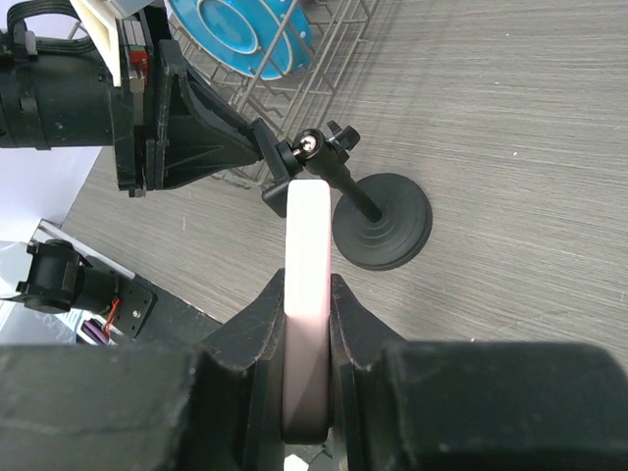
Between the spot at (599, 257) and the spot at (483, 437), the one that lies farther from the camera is the spot at (599, 257).
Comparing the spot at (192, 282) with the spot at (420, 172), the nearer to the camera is the spot at (420, 172).
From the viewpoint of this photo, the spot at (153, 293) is 55 centimeters away.
